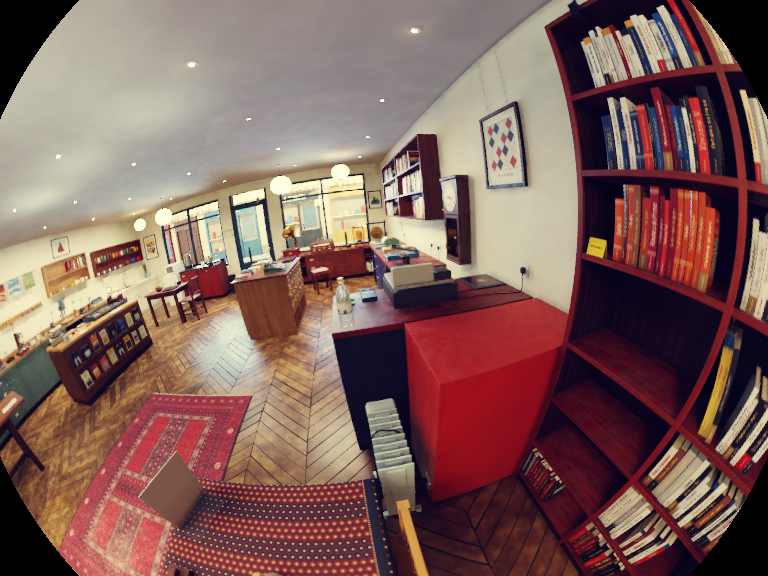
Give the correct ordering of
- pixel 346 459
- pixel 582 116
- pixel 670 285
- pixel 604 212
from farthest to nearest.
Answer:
pixel 346 459, pixel 604 212, pixel 582 116, pixel 670 285

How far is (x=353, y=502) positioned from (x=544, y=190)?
65.34 inches

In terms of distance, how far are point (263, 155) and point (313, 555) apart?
450.6 centimetres

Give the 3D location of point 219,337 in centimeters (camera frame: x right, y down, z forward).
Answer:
(-265.5, 79.9, 343.2)

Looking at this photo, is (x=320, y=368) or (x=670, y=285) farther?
(x=320, y=368)

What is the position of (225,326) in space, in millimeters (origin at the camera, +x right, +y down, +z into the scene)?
(-2803, 681, 3833)

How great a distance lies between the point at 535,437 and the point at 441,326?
2.670ft

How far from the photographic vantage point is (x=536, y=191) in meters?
1.194

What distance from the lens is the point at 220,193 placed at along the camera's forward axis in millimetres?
5215

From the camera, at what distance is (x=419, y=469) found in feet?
4.451

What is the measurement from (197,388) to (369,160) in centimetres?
545.4

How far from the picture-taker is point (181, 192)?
4.043m

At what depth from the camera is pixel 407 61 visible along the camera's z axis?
1.338 meters

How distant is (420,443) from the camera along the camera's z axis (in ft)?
4.022

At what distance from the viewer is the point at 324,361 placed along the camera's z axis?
2.731 m

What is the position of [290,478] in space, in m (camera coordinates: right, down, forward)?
(-0.638, 1.300, 1.300)

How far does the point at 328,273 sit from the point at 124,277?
19.971 ft

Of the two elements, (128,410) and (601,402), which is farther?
(128,410)

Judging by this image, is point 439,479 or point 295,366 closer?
point 439,479

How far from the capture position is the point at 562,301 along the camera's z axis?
1137 mm

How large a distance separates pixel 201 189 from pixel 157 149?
3.355 metres

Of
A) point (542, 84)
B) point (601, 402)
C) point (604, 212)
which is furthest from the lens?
point (542, 84)

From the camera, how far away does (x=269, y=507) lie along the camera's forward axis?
0.559 metres
